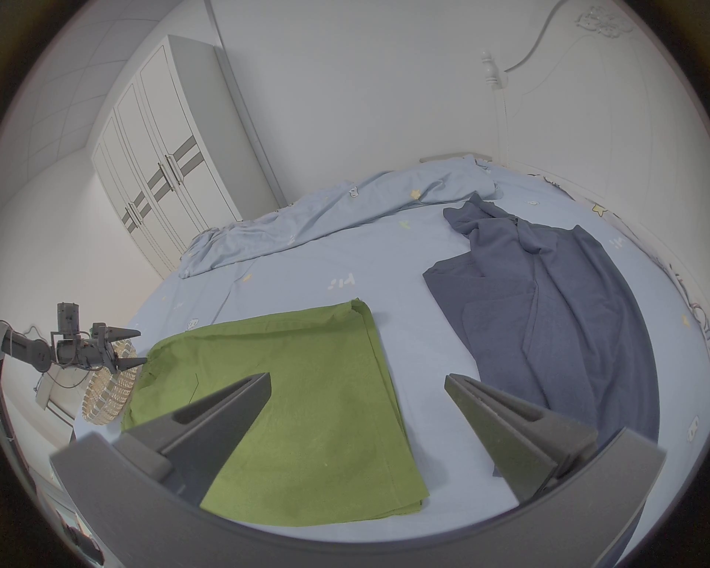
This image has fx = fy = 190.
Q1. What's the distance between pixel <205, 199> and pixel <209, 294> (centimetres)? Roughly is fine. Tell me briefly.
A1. Looks like 98 cm.

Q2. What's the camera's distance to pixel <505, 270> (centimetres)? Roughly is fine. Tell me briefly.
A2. Close to 23 cm.

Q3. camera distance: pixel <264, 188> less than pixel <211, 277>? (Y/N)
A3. N

